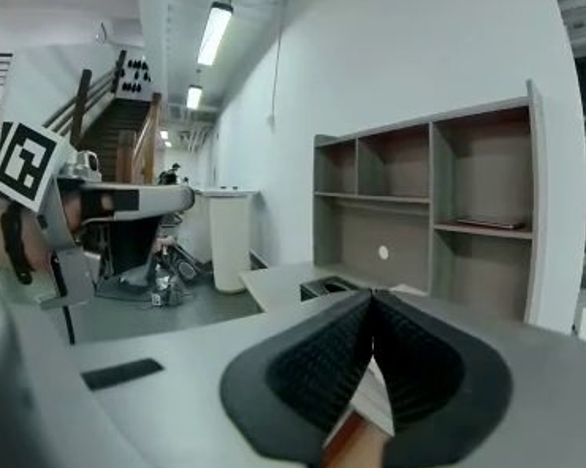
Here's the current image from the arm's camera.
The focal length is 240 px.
Q1. Distance of the spot at (x=252, y=163) from the lens?
A1. 2.44m.

Q2. what depth is the hutch at (x=433, y=198) at
A2. 0.52m.

Q3. Please determine whether the spot at (x=224, y=220) is closer to the camera than the spot at (x=350, y=234).
A3. No.

Q4. Can you tell how far the spot at (x=371, y=182) is from the camera?
A4. 0.81m.

